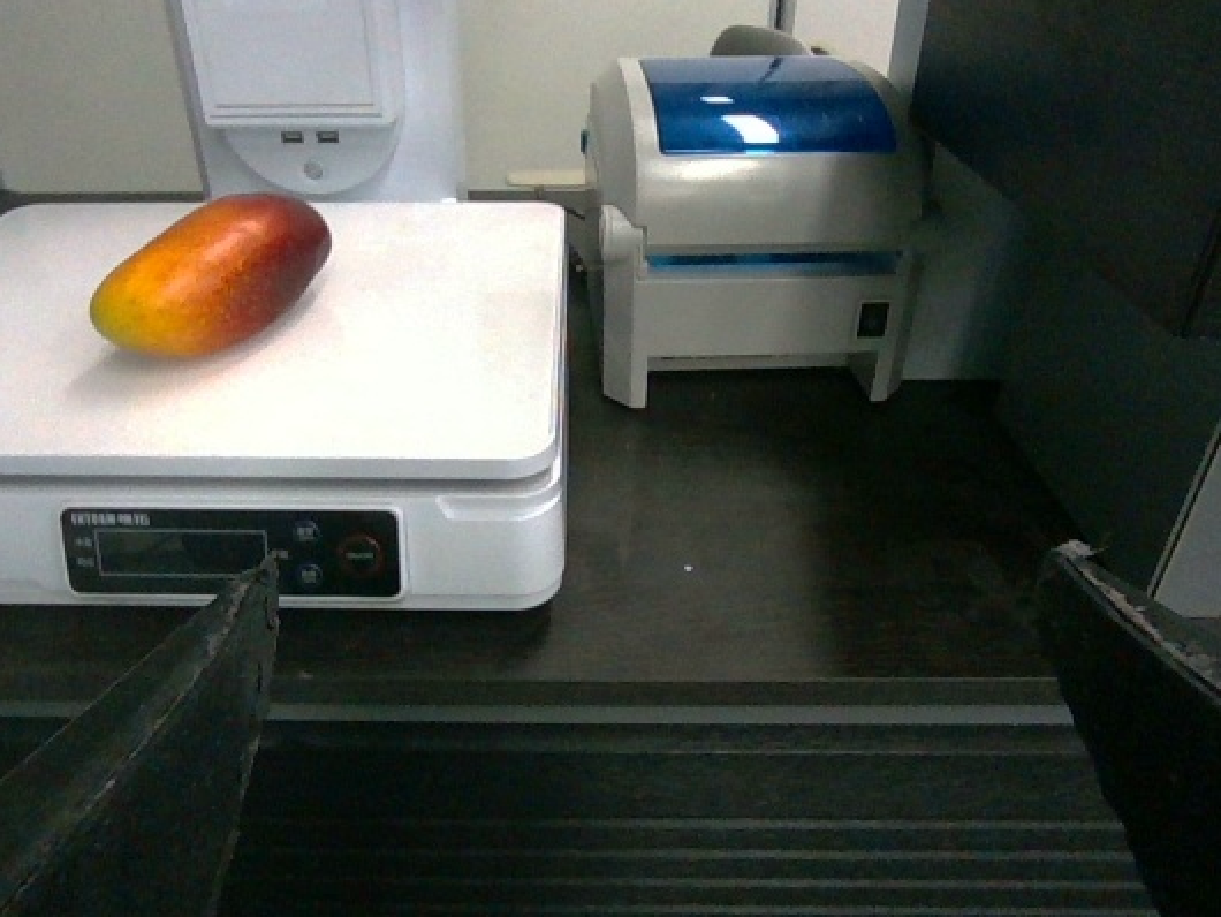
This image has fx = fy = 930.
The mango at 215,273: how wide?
2 inches
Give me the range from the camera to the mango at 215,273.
15 inches
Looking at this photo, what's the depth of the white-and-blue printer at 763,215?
19 inches
